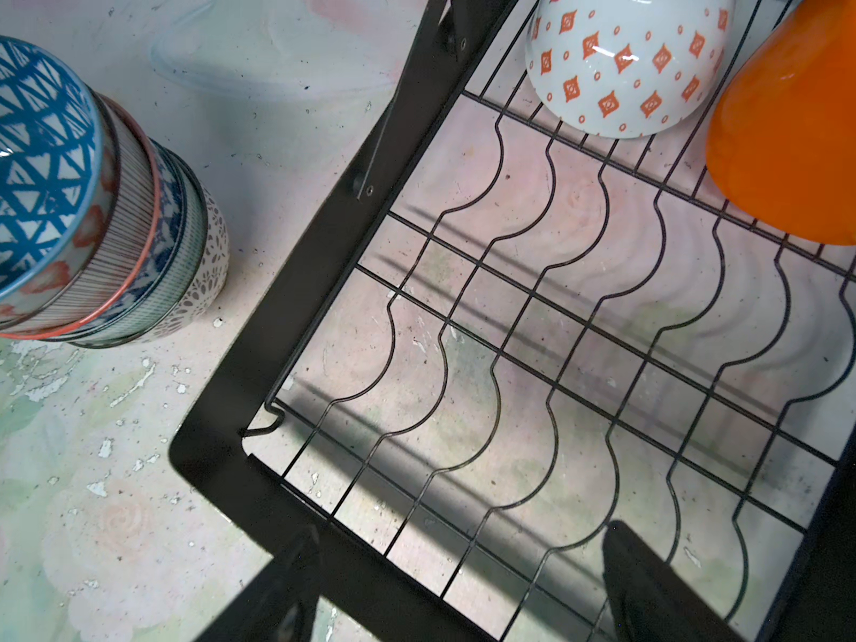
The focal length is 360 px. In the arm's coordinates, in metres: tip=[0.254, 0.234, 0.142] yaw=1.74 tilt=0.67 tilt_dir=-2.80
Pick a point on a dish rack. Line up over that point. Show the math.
Dish rack: pixel (539, 349)
Going straight down, the gripper lands at: (481, 469)
Gap right in the image ≈ 0.037 m
Gap up in the image ≈ 0.066 m
Image right, in the arm's axes = (cos(yaw), sin(yaw)) = (cos(1.74), sin(1.74)) = (-0.168, 0.986)
Image up, in the arm's axes = (-sin(yaw), cos(yaw)) = (-0.986, -0.168)
Move = gap right × image right + gap up × image up = 0.037 × (-0.168, 0.986) + 0.066 × (-0.986, -0.168) = (-0.071, 0.025) m
Goal = tip + move = (0.254, 0.234) + (-0.071, 0.025) = (0.183, 0.259) m
Distance to move = √((-0.071)² + 0.025²) = 0.075 m
Lined up already (within 0.02 m)? 0.075 ≥ 0.02, so no
